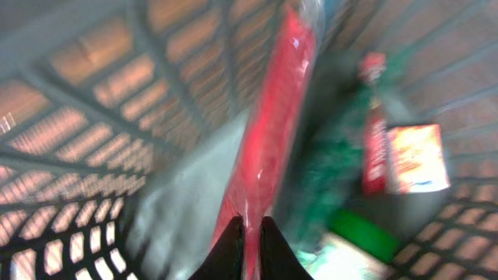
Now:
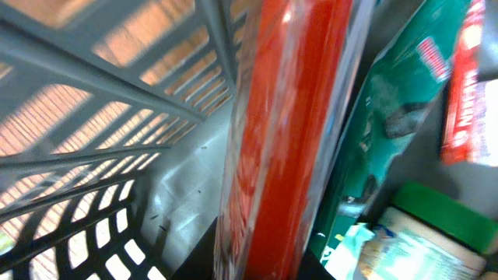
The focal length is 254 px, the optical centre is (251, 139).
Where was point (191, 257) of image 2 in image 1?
on the gripper
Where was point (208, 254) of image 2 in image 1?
on the gripper
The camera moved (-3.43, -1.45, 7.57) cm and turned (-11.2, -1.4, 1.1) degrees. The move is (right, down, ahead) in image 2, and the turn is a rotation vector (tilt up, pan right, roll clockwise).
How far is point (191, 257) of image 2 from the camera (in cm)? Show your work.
In image 1: it moves with the camera, so can't triangulate
Depth by eye ≈ 6.3 cm
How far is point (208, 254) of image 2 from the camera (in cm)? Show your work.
In image 1: it moves with the camera, so can't triangulate
Depth by eye ≈ 6.4 cm
